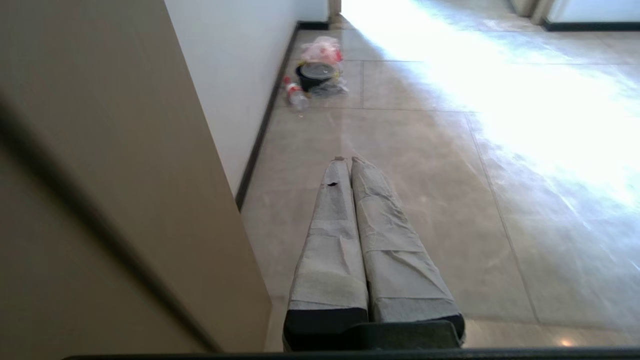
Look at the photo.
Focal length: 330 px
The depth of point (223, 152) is 33.7 inches.
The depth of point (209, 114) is 29.8 inches.
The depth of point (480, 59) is 61.4 inches.
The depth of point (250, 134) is 42.3 inches.
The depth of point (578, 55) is 61.4 inches.
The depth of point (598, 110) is 49.4 inches.
